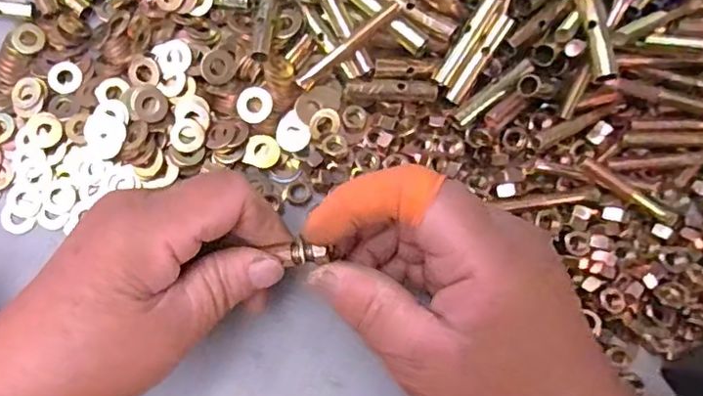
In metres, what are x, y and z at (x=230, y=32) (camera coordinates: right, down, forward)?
(-0.061, -0.082, 0.274)

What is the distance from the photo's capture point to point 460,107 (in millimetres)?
286

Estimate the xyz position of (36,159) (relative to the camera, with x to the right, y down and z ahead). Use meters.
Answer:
(-0.154, -0.019, 0.251)

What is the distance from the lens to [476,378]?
19.0 cm

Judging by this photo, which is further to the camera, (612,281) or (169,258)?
(612,281)

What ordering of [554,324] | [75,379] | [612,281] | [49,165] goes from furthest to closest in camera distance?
[612,281], [49,165], [554,324], [75,379]

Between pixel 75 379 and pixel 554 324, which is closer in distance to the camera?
pixel 75 379

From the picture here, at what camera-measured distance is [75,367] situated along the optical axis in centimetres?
17.1

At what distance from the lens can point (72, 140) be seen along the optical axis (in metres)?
0.257

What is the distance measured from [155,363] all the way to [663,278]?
9.04 inches

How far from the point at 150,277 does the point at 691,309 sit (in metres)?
0.242

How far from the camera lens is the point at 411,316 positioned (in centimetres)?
20.5

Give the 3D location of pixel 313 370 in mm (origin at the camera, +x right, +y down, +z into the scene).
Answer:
(-19, 78, 254)

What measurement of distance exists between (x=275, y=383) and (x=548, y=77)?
18.9 centimetres

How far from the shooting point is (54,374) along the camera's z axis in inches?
6.60

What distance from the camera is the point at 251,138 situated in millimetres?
270

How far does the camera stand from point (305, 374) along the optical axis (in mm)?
252

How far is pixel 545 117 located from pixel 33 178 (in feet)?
0.817

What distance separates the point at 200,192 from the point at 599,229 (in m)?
0.189

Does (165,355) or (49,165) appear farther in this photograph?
(49,165)

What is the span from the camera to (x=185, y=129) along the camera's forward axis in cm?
26.4

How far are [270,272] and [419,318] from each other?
0.195 feet

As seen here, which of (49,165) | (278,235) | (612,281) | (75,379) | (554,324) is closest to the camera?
(75,379)
